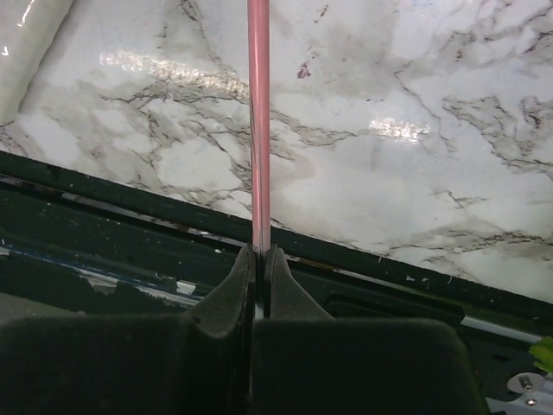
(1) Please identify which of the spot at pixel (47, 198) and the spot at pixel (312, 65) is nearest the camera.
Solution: spot at pixel (312, 65)
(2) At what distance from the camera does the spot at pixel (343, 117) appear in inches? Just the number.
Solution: 7.9
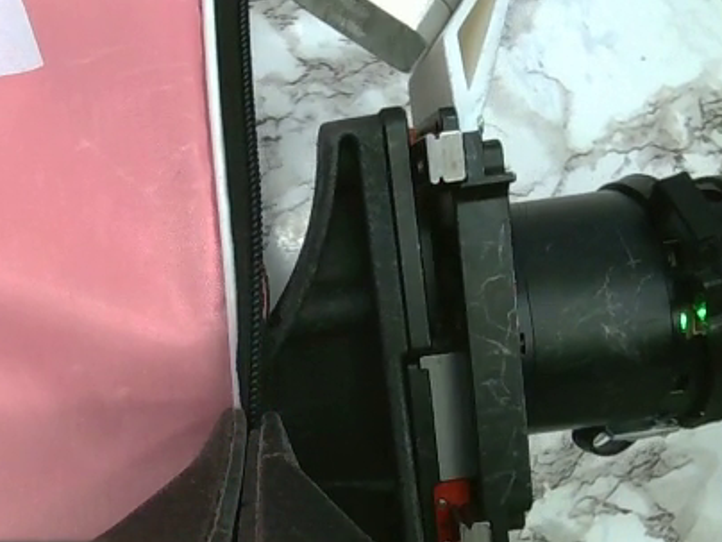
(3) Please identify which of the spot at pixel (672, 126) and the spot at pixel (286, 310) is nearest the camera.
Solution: spot at pixel (286, 310)
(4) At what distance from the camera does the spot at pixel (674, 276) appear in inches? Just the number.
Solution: 6.0
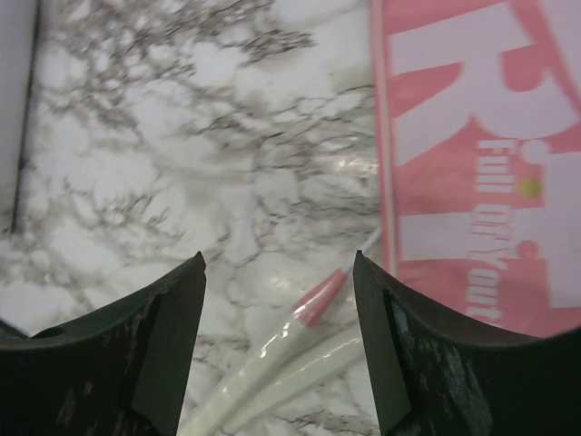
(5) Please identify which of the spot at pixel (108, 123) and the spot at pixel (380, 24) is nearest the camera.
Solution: spot at pixel (380, 24)
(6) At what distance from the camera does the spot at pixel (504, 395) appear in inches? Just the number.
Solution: 2.0
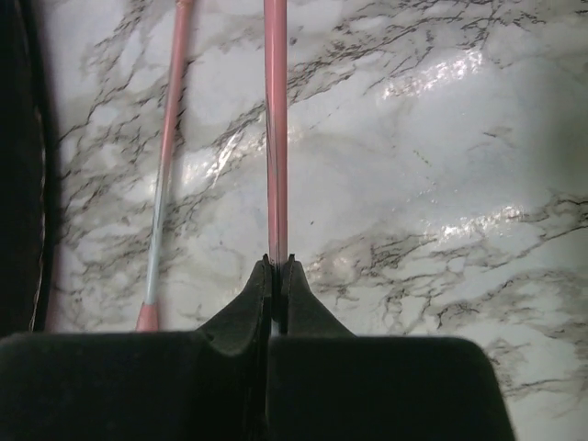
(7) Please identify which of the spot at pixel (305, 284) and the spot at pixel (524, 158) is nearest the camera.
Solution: spot at pixel (305, 284)
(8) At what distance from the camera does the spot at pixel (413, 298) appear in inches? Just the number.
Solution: 8.9
